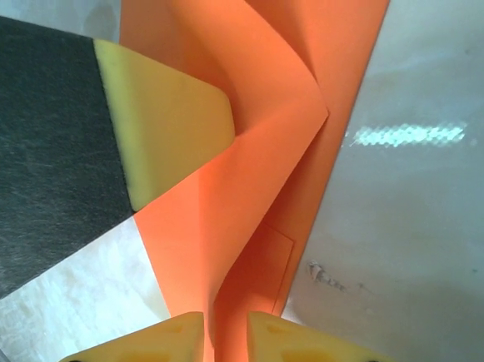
- fingertip plane to the orange paper at (225,235) (cm): 2.5
- wrist image vertical delta from the tool axis to the orange paper at (225,235) (cm): up 1.5
